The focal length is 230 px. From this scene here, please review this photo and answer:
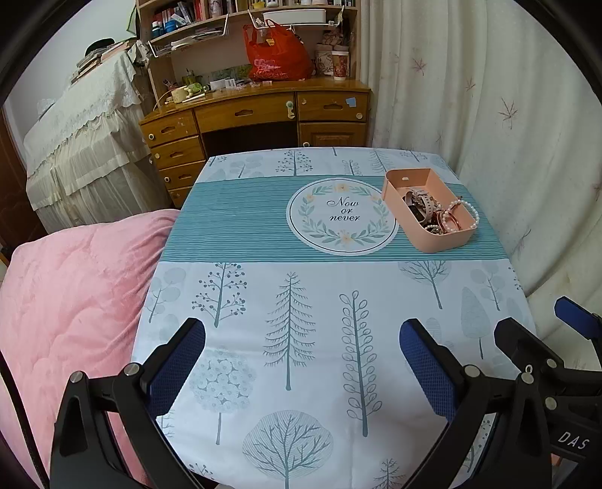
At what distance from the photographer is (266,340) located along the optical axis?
27.4cm

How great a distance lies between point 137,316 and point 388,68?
116.9 cm

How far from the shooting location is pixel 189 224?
0.41 m

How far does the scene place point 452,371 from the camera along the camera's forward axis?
0.205 feet

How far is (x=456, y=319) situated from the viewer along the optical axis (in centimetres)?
26.7

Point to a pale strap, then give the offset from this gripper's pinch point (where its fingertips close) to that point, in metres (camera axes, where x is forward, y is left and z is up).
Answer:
[429, 208], offset (0.210, -0.217, 0.112)

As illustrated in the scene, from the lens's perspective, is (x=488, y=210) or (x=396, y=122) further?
(x=396, y=122)

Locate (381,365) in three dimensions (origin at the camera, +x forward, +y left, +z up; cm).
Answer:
(24.5, -9.9, -13.3)

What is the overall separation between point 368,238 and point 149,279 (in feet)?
1.77

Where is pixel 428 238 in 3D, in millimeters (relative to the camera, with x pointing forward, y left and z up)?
(315, -197, 26)

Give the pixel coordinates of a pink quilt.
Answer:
[67, 301]

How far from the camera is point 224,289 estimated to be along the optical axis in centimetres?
32.2

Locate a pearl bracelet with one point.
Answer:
[464,210]

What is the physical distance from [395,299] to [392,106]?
2.623 ft

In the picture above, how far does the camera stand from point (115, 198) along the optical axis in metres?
1.08

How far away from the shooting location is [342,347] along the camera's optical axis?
0.864 feet

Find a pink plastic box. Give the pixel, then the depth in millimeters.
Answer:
(440, 242), 319 millimeters

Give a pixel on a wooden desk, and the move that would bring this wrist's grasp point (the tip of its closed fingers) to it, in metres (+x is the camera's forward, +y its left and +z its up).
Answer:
(256, 116), offset (0.805, 0.204, 0.684)

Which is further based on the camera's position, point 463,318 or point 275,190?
point 275,190

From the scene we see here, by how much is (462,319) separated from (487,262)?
142 mm

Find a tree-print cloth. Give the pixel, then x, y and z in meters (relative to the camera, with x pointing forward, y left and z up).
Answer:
(301,301), at (0.306, -0.002, -0.061)

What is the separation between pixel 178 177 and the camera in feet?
3.83

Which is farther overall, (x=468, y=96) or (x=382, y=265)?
(x=468, y=96)
